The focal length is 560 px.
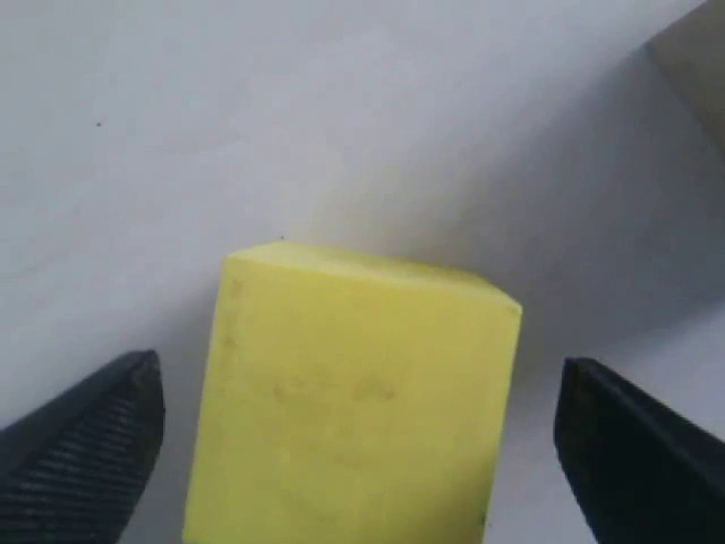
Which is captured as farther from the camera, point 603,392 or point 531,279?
point 531,279

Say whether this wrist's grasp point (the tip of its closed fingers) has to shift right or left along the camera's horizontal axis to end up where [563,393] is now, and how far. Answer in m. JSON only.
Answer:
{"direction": "right", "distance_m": 0.041}

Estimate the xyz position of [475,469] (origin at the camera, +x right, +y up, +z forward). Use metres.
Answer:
(0.022, -0.042, 0.107)

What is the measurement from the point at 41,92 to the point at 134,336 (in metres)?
0.078

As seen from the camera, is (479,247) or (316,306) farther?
(479,247)

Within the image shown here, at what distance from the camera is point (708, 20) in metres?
0.132

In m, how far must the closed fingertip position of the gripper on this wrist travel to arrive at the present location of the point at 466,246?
0.063

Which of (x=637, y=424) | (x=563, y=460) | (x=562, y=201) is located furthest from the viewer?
(x=562, y=201)

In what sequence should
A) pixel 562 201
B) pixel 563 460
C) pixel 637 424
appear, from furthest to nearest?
1. pixel 562 201
2. pixel 563 460
3. pixel 637 424

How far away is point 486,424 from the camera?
0.107 metres

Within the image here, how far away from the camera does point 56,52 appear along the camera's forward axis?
168mm

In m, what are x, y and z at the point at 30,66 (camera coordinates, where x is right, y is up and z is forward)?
(-0.098, 0.054, 0.168)

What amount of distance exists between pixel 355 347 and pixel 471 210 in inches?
2.88

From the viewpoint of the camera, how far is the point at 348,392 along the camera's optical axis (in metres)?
0.107

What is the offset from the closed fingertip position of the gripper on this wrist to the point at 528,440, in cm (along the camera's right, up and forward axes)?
(4.8, -2.6, 4.7)

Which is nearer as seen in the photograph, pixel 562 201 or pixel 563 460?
pixel 563 460

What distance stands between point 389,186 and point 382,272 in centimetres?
4.9

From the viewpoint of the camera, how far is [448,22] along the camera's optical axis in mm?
162

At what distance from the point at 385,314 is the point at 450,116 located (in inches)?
3.12

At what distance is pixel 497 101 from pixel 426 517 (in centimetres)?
11.2

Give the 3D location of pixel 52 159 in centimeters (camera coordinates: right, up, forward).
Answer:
(-9.2, 2.6, 16.9)

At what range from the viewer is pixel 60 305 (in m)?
0.172

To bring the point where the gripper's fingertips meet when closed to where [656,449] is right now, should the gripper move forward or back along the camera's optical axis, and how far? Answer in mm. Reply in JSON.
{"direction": "back", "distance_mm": 34}

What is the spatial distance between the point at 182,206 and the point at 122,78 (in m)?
0.042

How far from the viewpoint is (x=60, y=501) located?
82mm

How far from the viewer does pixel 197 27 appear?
0.165 metres

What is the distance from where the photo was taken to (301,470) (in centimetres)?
10.8
